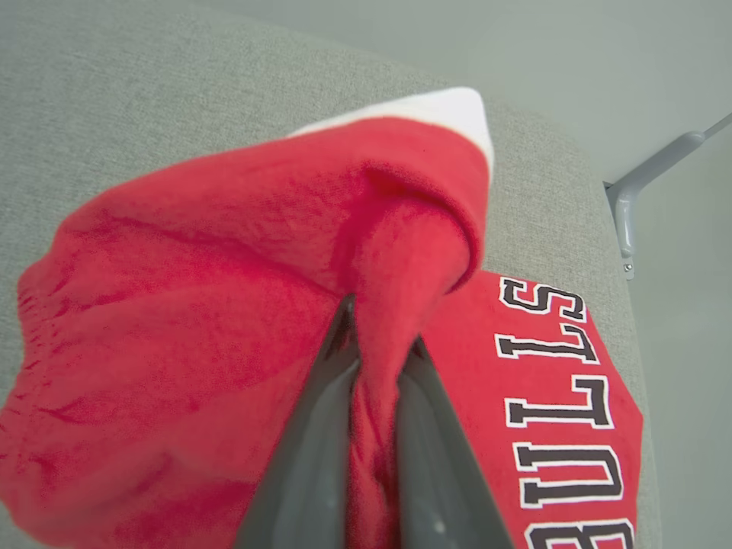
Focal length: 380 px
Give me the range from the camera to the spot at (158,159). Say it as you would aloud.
twenty centimetres
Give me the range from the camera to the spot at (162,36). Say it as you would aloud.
twenty-four centimetres
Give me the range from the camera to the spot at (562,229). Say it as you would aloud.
twenty-seven centimetres
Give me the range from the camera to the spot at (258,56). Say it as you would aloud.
twenty-six centimetres
